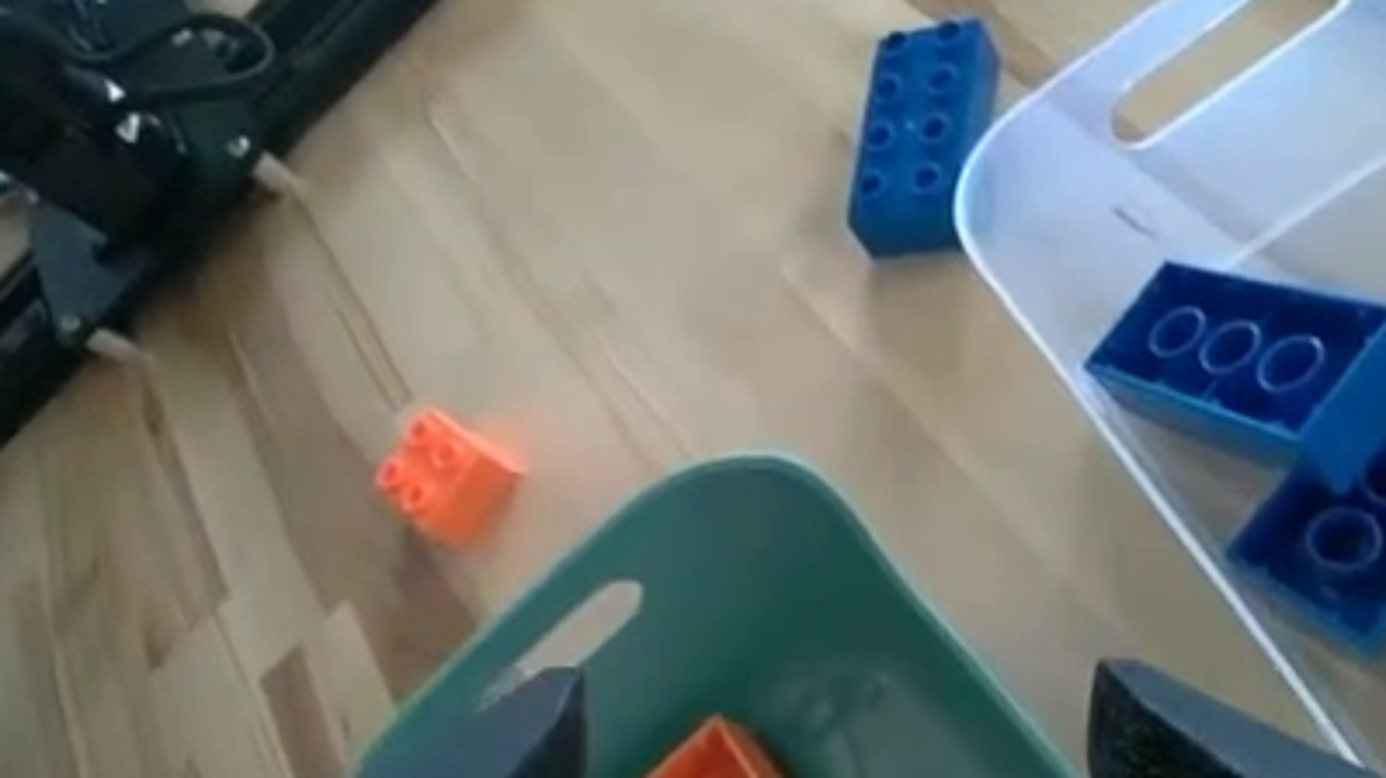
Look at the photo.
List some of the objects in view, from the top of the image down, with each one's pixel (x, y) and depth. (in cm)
blue toy brick: [932, 92], 31.3 cm
orange toy brick: [442, 477], 35.1 cm

